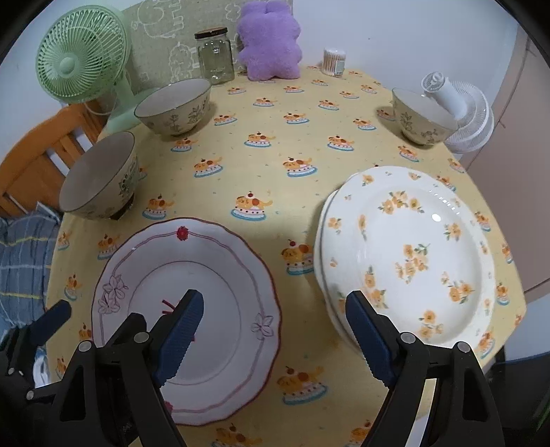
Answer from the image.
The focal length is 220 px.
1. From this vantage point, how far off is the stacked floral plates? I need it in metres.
0.181 m.
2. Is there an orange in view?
No.
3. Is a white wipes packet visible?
No.
